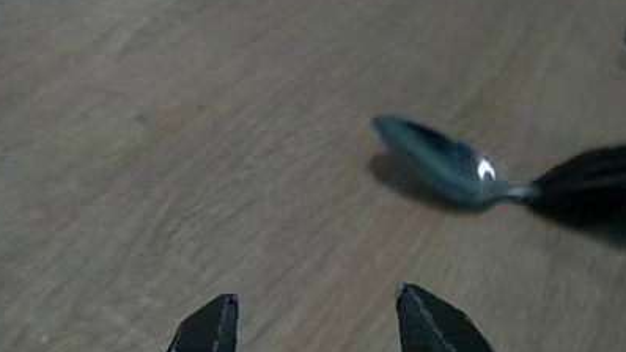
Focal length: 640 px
Length of the shiny metal spoon located at (447, 164) (longest side)?
Answer:
~70 mm
